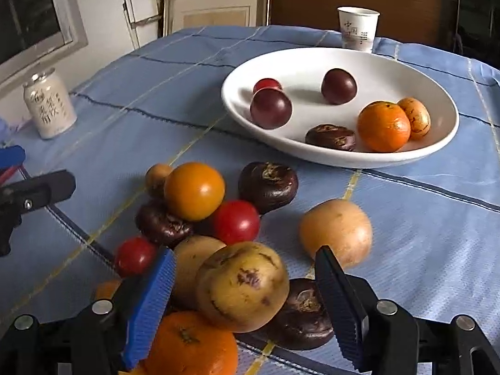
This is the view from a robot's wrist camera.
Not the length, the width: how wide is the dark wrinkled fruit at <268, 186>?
4.3 centimeters
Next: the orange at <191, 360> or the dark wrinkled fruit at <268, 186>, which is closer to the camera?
the orange
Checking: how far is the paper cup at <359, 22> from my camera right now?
39.6 centimeters
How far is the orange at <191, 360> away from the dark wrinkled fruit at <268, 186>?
12.7 centimeters
